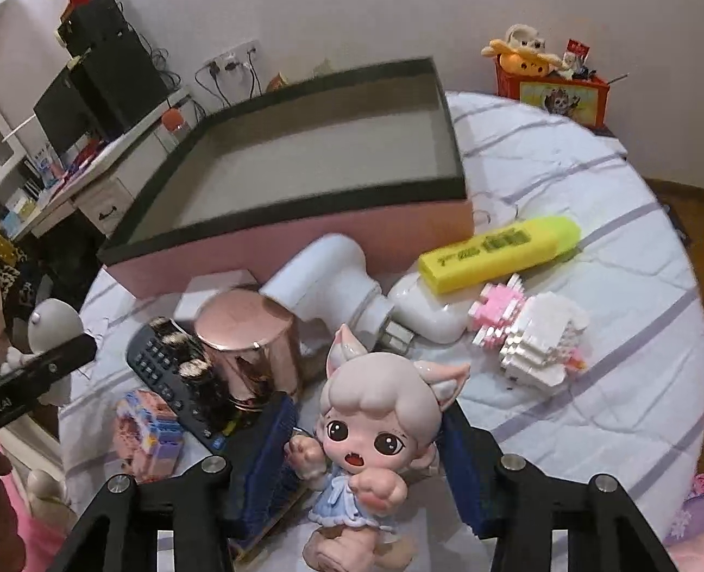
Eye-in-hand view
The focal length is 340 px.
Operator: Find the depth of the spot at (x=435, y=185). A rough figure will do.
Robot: About 15 cm from the camera.
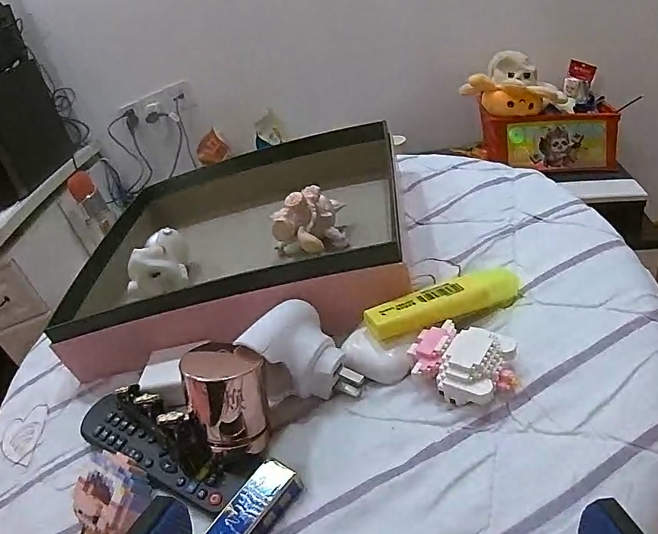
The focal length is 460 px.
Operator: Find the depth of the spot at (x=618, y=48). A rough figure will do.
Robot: About 101 cm from the camera.
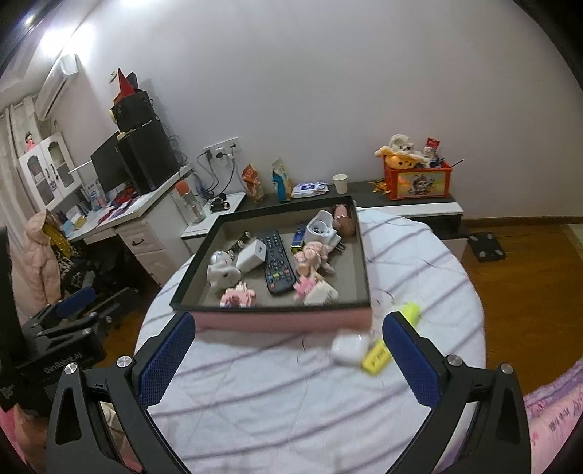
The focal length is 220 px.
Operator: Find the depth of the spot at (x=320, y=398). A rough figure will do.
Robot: About 20 cm from the camera.
